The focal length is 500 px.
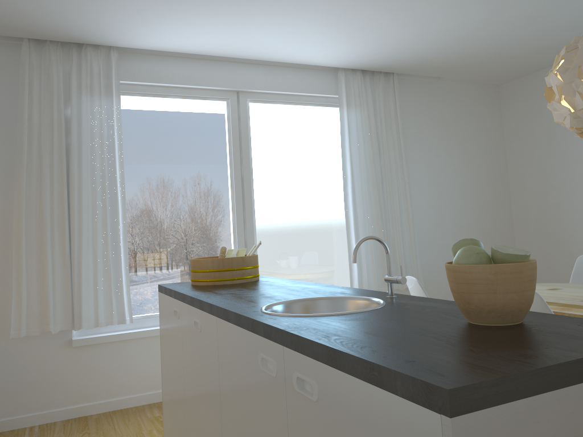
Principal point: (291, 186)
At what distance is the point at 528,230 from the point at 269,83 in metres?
3.15

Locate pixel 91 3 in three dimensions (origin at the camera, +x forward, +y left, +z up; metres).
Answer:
(3.16, 1.25, 1.15)

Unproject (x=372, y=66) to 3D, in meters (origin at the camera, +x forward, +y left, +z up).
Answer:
(4.72, -0.75, 1.12)

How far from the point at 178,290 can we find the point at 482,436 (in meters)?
1.91

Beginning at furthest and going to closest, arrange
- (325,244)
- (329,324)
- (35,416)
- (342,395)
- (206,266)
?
1. (325,244)
2. (35,416)
3. (206,266)
4. (329,324)
5. (342,395)

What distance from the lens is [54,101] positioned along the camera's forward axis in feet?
12.0

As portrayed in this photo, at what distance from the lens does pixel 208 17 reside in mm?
3461

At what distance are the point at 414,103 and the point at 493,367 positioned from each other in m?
4.54

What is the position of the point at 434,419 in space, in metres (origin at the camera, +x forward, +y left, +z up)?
(0.75, -0.21, -0.35)

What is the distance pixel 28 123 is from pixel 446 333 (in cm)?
342

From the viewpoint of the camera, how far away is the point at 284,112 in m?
4.61

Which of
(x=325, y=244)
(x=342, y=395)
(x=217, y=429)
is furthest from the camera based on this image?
(x=325, y=244)

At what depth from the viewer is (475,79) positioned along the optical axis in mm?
5335

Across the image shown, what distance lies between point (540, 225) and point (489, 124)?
46.9 inches

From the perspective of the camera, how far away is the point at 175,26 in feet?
11.7

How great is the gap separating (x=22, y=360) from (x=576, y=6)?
4.64m

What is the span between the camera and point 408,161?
5006 millimetres

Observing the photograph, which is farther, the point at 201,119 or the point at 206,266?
the point at 201,119

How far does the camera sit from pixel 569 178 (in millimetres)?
4892

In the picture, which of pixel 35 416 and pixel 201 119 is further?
pixel 201 119

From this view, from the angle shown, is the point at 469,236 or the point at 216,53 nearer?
the point at 216,53

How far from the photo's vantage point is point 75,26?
11.4 feet

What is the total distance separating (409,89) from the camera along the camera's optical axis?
16.8 ft
